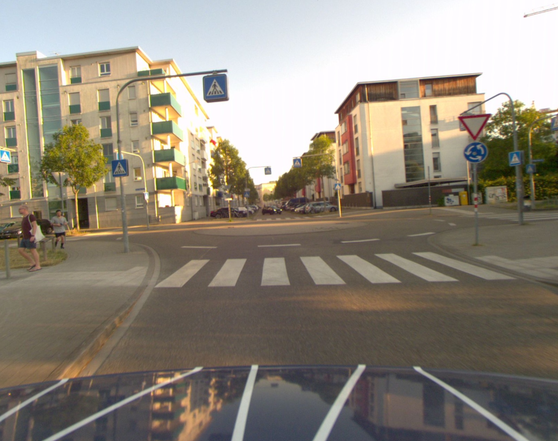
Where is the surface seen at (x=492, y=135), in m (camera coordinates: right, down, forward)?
(16.35, -6.57, 25.54)

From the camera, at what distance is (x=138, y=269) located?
8.46m

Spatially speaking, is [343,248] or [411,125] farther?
[411,125]

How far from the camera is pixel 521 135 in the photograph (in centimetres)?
2354

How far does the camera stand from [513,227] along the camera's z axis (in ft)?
50.8

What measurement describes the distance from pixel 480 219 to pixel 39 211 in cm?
3959

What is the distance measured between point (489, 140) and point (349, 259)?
2339 centimetres

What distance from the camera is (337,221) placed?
84.1 feet

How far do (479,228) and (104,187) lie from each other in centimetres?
3206

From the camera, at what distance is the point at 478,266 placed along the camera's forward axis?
7.87m

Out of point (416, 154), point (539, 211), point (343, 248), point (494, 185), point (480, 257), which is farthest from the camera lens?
point (416, 154)

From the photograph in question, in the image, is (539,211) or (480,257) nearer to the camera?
(480,257)

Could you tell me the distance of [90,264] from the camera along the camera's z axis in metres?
9.53

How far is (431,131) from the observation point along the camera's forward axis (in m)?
38.0

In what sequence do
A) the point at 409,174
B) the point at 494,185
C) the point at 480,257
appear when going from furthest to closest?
the point at 409,174 → the point at 494,185 → the point at 480,257

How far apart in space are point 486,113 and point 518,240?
34.0 m

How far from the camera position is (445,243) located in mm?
11526

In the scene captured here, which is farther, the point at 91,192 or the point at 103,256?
the point at 91,192

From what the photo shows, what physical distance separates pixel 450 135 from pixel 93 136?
39.7 metres

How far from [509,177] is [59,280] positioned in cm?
4072

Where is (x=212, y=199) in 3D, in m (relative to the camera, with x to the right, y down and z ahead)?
(-11.87, -3.77, 54.72)

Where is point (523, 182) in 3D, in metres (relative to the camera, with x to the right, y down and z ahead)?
(22.02, -3.45, 30.44)

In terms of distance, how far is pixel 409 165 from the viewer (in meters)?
39.5
